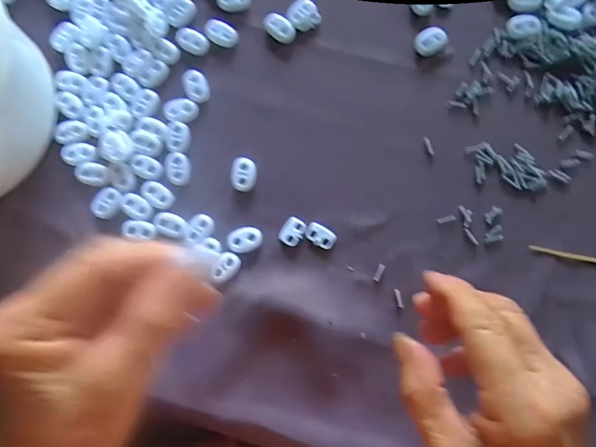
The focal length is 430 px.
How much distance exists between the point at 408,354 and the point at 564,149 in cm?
19.2

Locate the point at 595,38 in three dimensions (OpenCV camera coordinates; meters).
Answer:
(0.207, -0.129, 0.298)

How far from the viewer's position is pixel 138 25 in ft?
1.018

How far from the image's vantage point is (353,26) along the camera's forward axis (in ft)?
1.024

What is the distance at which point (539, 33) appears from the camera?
30.0 cm

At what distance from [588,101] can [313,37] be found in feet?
0.641

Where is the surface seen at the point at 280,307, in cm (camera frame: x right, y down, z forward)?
(-1.2, 5.6, 28.8)

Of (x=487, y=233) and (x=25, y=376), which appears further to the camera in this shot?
(x=487, y=233)

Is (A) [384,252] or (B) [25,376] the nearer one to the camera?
(B) [25,376]

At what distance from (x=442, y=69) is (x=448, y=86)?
0.046ft

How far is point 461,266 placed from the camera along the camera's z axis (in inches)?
11.28

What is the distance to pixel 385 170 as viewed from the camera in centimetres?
30.2

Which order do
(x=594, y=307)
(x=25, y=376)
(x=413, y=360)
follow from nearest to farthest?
(x=25, y=376) < (x=413, y=360) < (x=594, y=307)

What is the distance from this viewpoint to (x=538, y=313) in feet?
0.920

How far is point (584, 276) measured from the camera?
283mm

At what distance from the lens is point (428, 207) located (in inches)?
11.65

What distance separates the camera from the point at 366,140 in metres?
0.306

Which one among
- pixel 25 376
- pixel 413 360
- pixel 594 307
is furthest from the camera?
pixel 594 307

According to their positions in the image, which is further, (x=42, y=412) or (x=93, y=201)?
(x=93, y=201)

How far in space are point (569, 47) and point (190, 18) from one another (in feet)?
0.883

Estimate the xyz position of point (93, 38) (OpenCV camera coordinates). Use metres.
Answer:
(-0.147, -0.133, 0.315)

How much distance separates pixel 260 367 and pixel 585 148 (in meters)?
0.266
